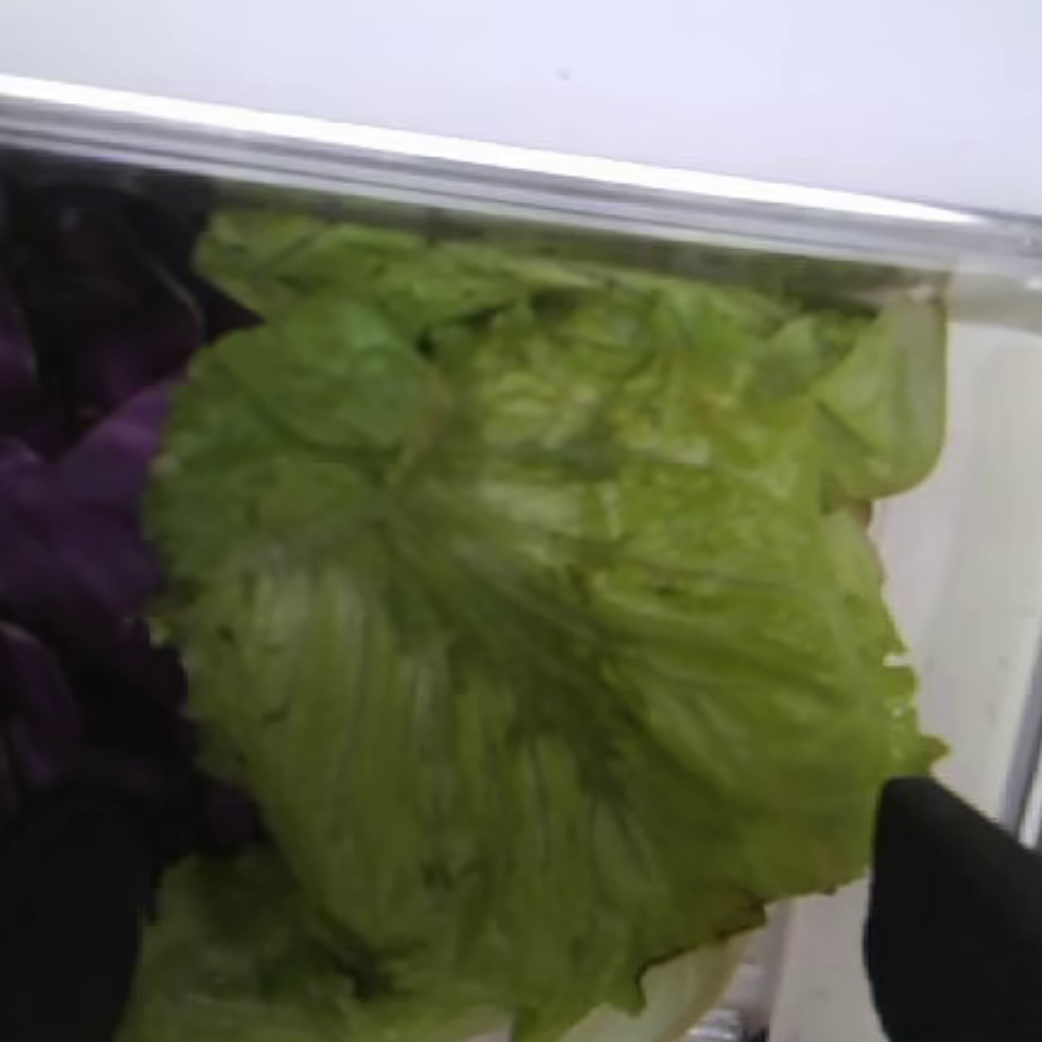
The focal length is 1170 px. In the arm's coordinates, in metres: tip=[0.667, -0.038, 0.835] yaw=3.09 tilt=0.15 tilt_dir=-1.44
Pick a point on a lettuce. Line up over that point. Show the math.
Lettuce: at (527, 621)
Where the gripper would land: (506, 752)
Gap right in the image ≈ 0.003 m
Gap up in the image ≈ 0.018 m
Image right, in the arm's axes = (cos(yaw), sin(yaw)) = (cos(3.09), sin(3.09)) = (-0.999, 0.052)
Image up, in the arm's axes = (-sin(yaw), cos(yaw)) = (-0.052, -0.999)
Move = gap right · image right + gap up · image up = 0.003 · (-0.999, 0.052) + 0.018 · (-0.052, -0.999) = (-0.004, -0.018) m
New position = tip + move = (0.667, -0.038) + (-0.004, -0.018) = (0.663, -0.056) m
Length of the move = √((-0.004)² + (-0.018)²) = 0.018 m
Lined up before moving (within 0.02 m)? 0.018 < 0.02, so yes
